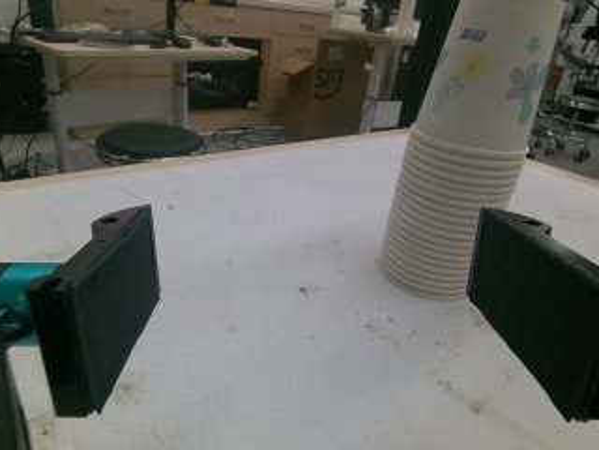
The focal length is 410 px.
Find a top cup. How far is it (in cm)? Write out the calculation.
Pixel: (476, 113)
Edge pixels: (441, 52), (543, 83)
Size in the image = √((543 - 441)² + (83 - 52)²) = 107 px
Actual size ≈ 5.8 cm
Depth = focal length × actual size / size in the image = 410 × 5.8 / 107 = 22.2 cm
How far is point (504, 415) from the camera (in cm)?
19.9
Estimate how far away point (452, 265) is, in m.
0.265
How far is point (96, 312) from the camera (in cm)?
7.1
